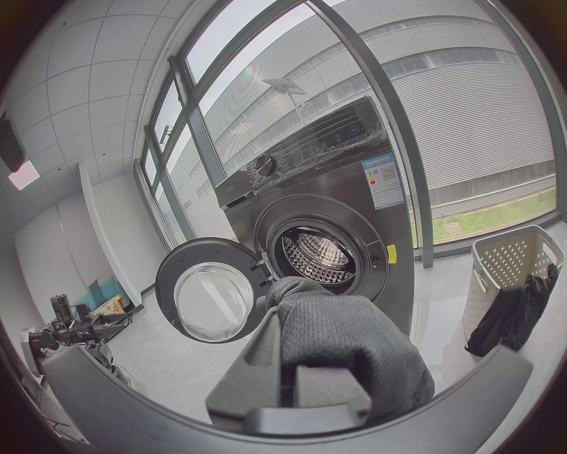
Operator: hey which is further back, point (358, 142) or point (288, 126)
Robot: point (288, 126)
Operator: So how far away from us is point (165, 232) in this picture? [millimetres]
Robot: 3006 millimetres
Operator: Give the depth of point (260, 223) relative to the camera. [millimetres]
Robot: 526 millimetres
Operator: Point (213, 302) is it farther from camera than point (402, 311)? Write 1 for yes and 0 for no.
Robot: 1
Operator: What is the distance between the camera and point (187, 193)? [millimetres]
Robot: 2059 millimetres
Operator: How far is it from point (260, 223) over to point (213, 302)? [millimetres]
Robot: 351 millimetres
